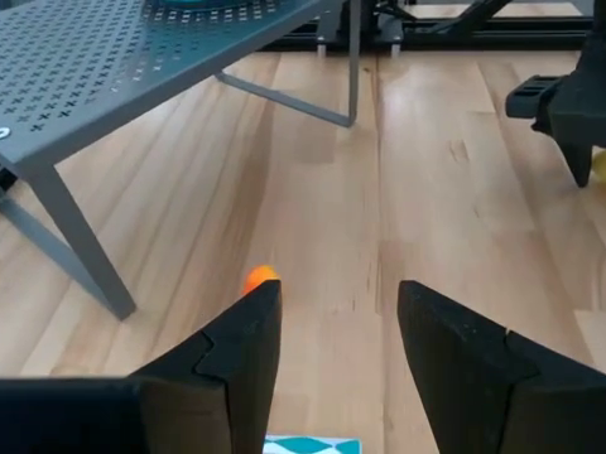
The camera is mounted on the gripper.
> Figure out whether point <551, 309> or point <415, 53> is nearer the camera.
point <551, 309>
> Figure out whether point <370, 102> or point <3, 51> is nearer the camera.
point <3, 51>
> Figure out whether point <48, 163> or point <423, 117> is nearer the camera.
point <48, 163>
> Compute the depth of point <102, 148> in camera coordinates. Use m. Roughly is fine.
0.47 m
> what is distance between point <3, 51> and point <48, 163>
Use m. Roughly is fine.
0.15 m
